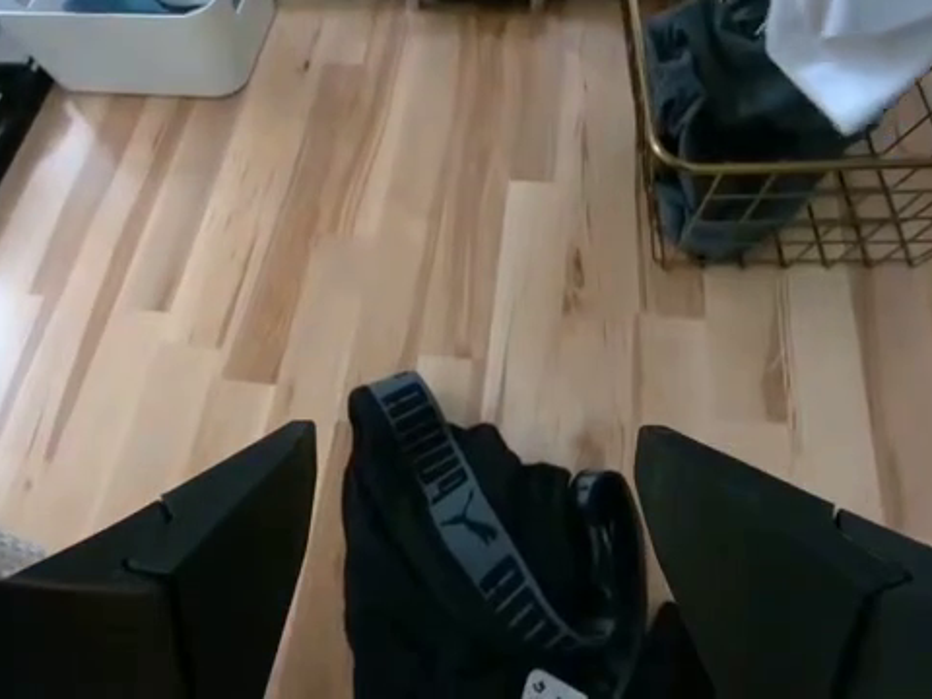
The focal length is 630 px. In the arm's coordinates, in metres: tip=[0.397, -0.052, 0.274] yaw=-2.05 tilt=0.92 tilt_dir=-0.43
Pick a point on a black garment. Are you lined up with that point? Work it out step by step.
Black garment: pixel (437, 649)
Where the gripper would land if it went straight down: (475, 645)
Offset right in the picture ≈ -0.018 m
Offset up in the picture ≈ 0.001 m
Picture right, in the arm's axes = (cos(yaw), sin(yaw)) = (cos(-2.05), sin(-2.05)) = (-0.461, -0.887)
Picture up, in the arm's axes = (-sin(yaw), cos(yaw)) = (0.887, -0.461)
Move = offset right * picture right + offset up * picture up = -0.018 * (-0.461, -0.887) + 0.001 * (0.887, -0.461) = (0.009, 0.016) m
Target = tip + move = (0.397, -0.052) + (0.009, 0.016) = (0.406, -0.036) m
Distance to move = sqrt(0.009^2 + 0.016^2) = 0.018 m
Lined up (within 0.02 m)? 0.018 < 0.02, so yes
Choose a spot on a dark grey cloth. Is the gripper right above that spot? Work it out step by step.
Dark grey cloth: pixel (734, 115)
Where the gripper would land if it went straight down: (475, 645)
Offset right in the picture ≈ 0.167 m
Offset up in the picture ≈ 0.278 m
Picture right, in the arm's axes = (cos(yaw), sin(yaw)) = (cos(-2.05), sin(-2.05)) = (-0.461, -0.887)
Picture up, in the arm's axes = (-sin(yaw), cos(yaw)) = (0.887, -0.461)
Move = offset right * picture right + offset up * picture up = 0.167 * (-0.461, -0.887) + 0.278 * (0.887, -0.461) = (0.170, -0.276) m
Target = tip + move = (0.397, -0.052) + (0.170, -0.276) = (0.567, -0.328) m
Distance to move = sqrt(0.170^2 + (-0.276)^2) = 0.324 m
Lined up (within 0.02 m)? 0.324 >= 0.02, so no
